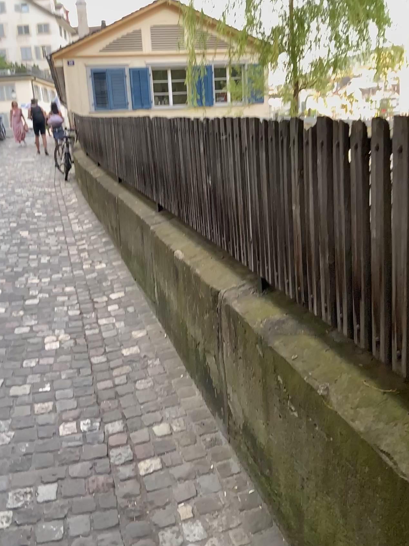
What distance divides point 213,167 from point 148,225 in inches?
53.6

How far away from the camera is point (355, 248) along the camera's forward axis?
4.26ft

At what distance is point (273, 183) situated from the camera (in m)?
1.71

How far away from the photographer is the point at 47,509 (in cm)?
197

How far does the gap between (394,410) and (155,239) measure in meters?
2.27

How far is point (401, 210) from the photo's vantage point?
42.5 inches

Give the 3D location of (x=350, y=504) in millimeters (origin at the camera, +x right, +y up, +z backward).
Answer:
(361, -571, -1287)

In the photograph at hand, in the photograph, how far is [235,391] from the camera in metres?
2.11

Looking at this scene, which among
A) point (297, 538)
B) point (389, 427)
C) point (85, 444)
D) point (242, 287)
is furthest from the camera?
point (85, 444)

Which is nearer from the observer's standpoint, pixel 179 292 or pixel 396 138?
pixel 396 138

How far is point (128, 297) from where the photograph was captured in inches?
156

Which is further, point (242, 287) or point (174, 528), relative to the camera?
point (242, 287)

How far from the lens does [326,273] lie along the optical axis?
4.78 ft

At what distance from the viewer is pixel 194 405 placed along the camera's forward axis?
8.40 ft

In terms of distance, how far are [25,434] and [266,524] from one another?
1.19 m

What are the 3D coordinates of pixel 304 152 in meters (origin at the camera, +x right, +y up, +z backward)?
(0.29, 0.35, -1.47)

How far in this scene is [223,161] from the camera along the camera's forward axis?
2.16 metres

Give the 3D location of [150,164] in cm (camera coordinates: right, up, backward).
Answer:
(-37, 75, -353)

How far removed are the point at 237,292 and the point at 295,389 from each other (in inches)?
24.3

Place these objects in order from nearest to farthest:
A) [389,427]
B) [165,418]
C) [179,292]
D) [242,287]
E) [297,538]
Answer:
[389,427], [297,538], [242,287], [165,418], [179,292]

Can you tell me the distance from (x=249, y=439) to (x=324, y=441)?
2.19 feet

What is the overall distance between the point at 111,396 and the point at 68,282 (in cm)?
186

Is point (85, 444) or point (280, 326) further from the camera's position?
point (85, 444)
